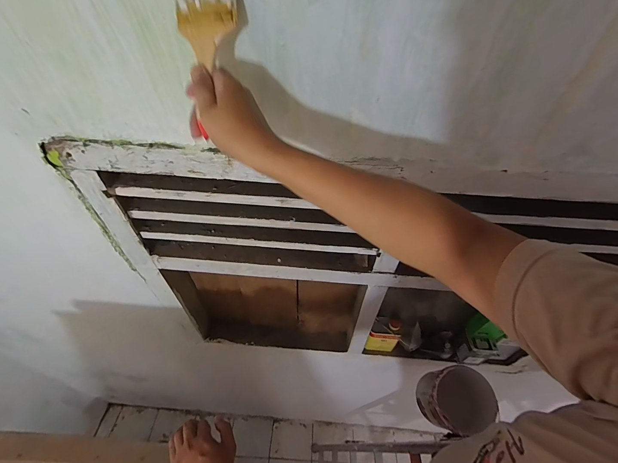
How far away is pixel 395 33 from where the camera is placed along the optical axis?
0.341m

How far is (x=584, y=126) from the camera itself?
400 millimetres

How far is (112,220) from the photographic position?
2.077 ft

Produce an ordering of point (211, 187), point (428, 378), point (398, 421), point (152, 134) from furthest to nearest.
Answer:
point (398, 421) > point (428, 378) > point (211, 187) > point (152, 134)

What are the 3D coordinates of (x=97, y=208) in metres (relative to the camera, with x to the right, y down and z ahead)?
(-0.446, -0.047, 0.607)

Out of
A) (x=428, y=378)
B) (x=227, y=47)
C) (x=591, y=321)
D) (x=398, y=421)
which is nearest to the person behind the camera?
(x=591, y=321)

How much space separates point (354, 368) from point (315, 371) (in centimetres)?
34.4

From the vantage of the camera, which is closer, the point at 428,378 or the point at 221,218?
the point at 221,218

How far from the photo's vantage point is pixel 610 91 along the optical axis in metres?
0.369

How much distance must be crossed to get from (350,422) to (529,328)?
258.8cm

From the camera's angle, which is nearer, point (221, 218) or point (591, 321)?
point (591, 321)

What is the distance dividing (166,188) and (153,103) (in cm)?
18.5

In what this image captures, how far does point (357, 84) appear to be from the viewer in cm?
38.4

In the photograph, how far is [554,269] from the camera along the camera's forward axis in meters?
0.238

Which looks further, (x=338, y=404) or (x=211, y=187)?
(x=338, y=404)

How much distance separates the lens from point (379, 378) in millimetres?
2398

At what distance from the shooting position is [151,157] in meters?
0.499

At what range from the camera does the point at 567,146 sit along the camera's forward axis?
0.421m

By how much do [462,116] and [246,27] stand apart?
30.4 centimetres

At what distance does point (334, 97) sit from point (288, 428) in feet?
8.792

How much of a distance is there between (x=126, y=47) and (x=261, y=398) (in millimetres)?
2648

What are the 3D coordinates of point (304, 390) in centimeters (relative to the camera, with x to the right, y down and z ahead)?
(-3.9, 136.6, 248.1)

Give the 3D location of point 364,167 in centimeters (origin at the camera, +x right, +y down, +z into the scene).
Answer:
(9.2, -10.7, 48.2)
